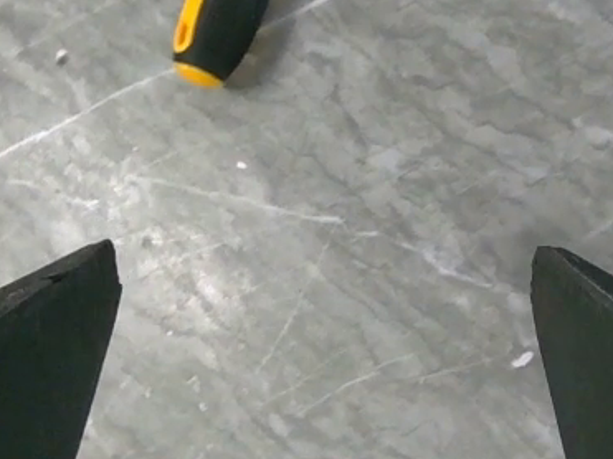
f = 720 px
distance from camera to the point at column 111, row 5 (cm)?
Looks like 30.7 centimeters.
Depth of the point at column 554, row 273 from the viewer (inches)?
It's about 5.3 inches away.
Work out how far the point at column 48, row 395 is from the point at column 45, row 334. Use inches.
About 0.4 inches.
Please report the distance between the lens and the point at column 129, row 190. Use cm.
That's 30.2 centimeters.
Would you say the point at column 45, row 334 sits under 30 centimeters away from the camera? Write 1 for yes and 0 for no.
1
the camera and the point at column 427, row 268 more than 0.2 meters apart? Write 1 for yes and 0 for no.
1
